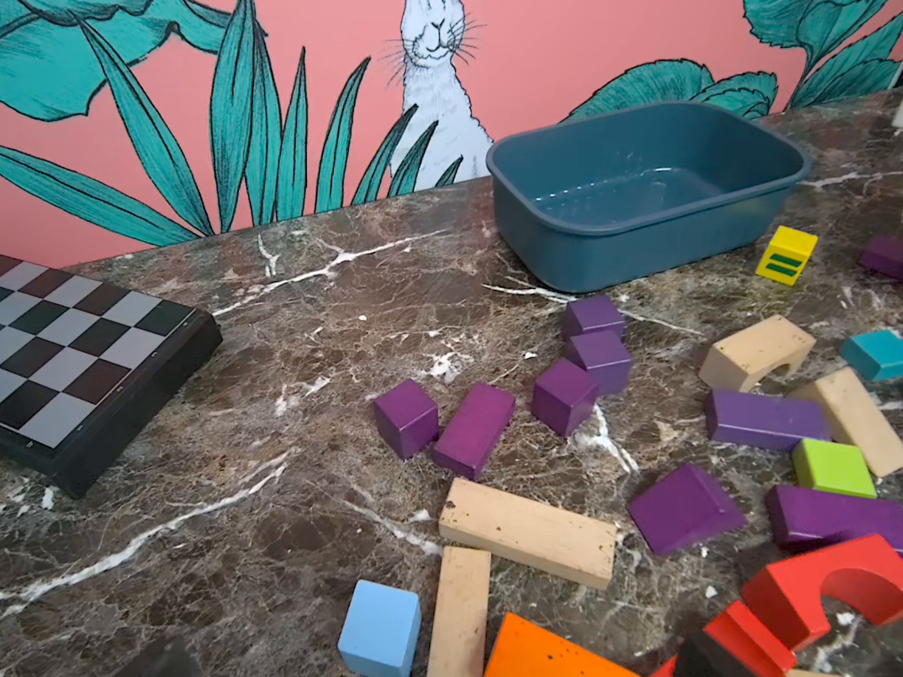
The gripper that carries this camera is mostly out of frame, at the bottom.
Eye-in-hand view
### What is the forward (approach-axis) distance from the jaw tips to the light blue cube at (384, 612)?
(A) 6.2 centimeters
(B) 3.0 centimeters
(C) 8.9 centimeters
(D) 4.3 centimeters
C

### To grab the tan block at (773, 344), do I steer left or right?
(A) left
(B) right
B

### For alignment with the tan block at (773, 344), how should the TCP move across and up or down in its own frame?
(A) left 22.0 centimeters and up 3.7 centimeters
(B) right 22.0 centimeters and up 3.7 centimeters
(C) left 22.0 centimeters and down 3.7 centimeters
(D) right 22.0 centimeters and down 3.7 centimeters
D

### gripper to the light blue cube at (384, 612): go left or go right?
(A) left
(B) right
A

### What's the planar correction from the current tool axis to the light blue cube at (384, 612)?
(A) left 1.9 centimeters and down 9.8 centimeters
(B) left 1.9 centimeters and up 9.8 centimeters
A

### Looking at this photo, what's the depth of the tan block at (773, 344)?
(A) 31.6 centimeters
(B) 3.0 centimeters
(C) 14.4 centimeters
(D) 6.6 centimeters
A

